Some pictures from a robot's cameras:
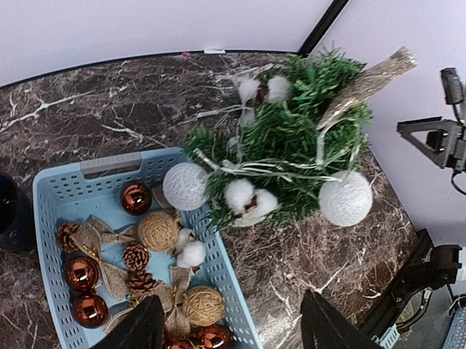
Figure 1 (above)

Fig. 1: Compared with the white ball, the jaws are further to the left in the image.
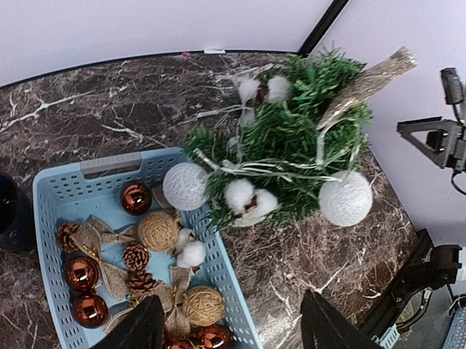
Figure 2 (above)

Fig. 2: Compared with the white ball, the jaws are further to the left in the image.
